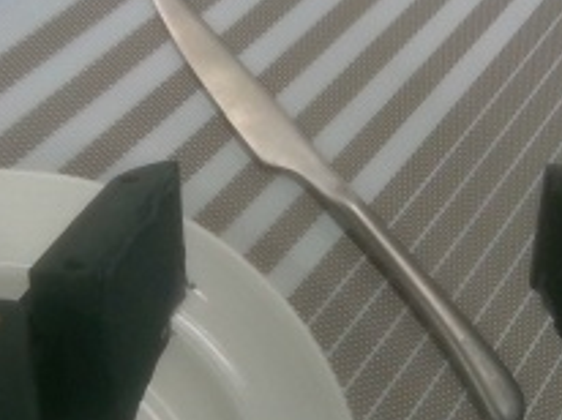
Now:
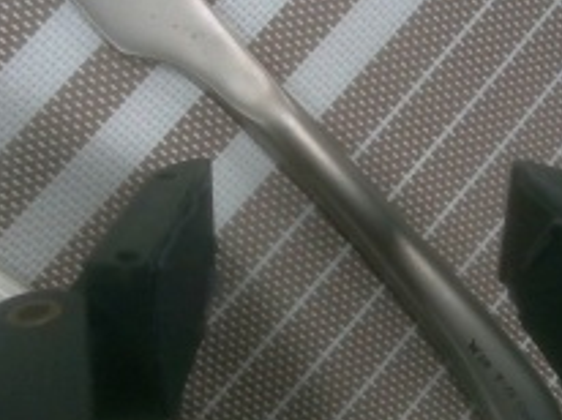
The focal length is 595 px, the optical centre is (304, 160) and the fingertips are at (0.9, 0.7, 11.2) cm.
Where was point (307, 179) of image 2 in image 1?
[362, 239]
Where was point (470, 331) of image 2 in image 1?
[461, 336]
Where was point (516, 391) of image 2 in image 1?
[492, 376]
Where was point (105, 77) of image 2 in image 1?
[249, 182]
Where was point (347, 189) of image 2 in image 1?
[386, 244]
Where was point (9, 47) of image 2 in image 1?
[195, 167]
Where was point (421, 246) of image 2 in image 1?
[430, 280]
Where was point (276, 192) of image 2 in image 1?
[344, 248]
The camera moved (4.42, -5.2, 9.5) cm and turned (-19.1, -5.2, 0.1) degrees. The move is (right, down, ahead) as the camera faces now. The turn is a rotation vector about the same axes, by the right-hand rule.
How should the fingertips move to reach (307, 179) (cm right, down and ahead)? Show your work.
In image 1: (362, 239)
Lens distortion: small
With the camera's turn undone = (362, 239) rotated by (19.1, 5.2, -0.1) degrees = (419, 38)
Parallax in y = 38 - 179 = -141 px
Pixels from centre = 38 - 160 = -122 px
Depth = (focal length * move down - pixels from centre * move ahead) / parallax = (595 * (-5.2) - (-122) * 9.5) / (-141) = (-3094 - (-1159)) / (-141) = -1935 / (-141) = 13.7 cm
Right of the camera = (x - centre x) * depth / focal length = (307 - 304) * 13.7 / 595 = 0.1 cm
Down from the camera = (y - centre y) * depth / focal length = (179 - 160) * 13.7 / 595 = 0.4 cm
Offset = (right, down, depth) - fingertips = (0.1, 0.4, 13.7) - (0.9, 0.7, 11.2) = (-0.8, -0.3, 2.5) cm
Between the fingers? no
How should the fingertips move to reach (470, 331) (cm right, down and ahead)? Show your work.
In image 1: (461, 336)
Lens distortion: small
With the camera's turn undone = (461, 336) rotated by (19.1, 5.2, -0.1) degrees = (513, 134)
Parallax in y = 134 - 331 = -197 px
Pixels from centre = 134 - 160 = -26 px
Depth = (focal length * move down - pixels from centre * move ahead) / parallax = (595 * (-5.2) - (-26) * 9.5) / (-197) = (-3094 - (-247)) / (-197) = -2847 / (-197) = 14.5 cm
Right of the camera = (x - centre x) * depth / focal length = (470 - 304) * 14.5 / 595 = 4.0 cm
Down from the camera = (y - centre y) * depth / focal length = (331 - 160) * 14.5 / 595 = 4.2 cm
Offset = (right, down, depth) - fingertips = (4.0, 4.2, 14.5) - (0.9, 0.7, 11.2) = (3.1, 3.5, 3.3) cm
Between the fingers? no
